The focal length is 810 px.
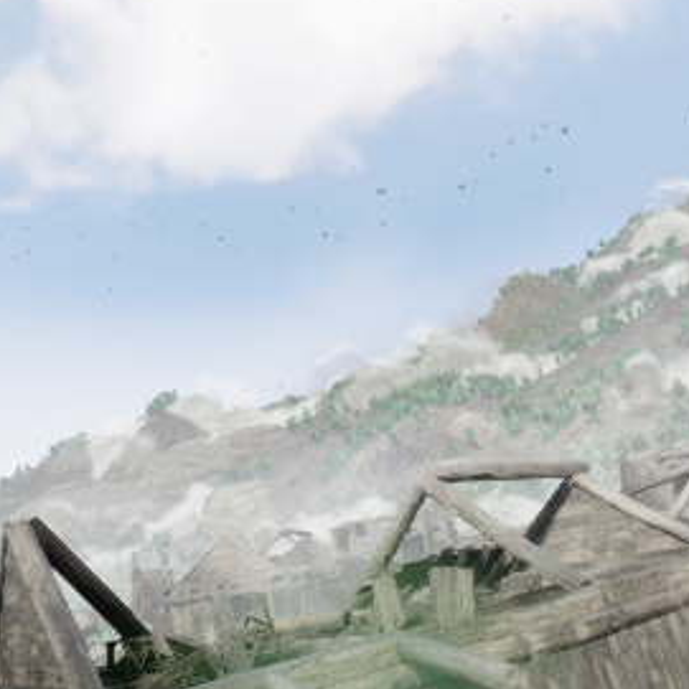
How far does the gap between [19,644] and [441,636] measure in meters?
7.37

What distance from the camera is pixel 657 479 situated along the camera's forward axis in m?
34.0

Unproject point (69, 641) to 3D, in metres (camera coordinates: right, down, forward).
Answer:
(-3.89, 4.31, 11.48)

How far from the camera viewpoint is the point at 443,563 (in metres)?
21.7

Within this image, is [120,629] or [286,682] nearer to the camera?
[286,682]

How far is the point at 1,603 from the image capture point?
1549cm

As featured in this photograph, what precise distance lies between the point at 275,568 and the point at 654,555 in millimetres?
42497

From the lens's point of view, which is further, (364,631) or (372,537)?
(372,537)

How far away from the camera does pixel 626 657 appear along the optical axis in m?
14.4

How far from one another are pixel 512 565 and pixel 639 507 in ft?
16.6

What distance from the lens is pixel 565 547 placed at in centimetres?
2170

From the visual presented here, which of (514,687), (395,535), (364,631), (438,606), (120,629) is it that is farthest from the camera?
(395,535)

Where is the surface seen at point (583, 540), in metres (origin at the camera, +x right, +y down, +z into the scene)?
(6.33, 5.31, 21.20)

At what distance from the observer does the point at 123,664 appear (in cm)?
1366

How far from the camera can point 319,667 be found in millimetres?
11561

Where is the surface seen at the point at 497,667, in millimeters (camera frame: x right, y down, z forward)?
(2011, 4301, 10485)

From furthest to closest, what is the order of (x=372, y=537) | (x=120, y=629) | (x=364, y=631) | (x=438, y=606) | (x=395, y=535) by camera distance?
(x=372, y=537)
(x=395, y=535)
(x=120, y=629)
(x=364, y=631)
(x=438, y=606)

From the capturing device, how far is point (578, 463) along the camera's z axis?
21.7 metres

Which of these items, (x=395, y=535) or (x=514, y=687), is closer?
(x=514, y=687)

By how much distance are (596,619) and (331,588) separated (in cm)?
4668

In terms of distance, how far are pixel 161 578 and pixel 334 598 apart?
1850 centimetres

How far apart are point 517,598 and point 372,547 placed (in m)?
64.1

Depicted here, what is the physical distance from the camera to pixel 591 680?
45.5 ft
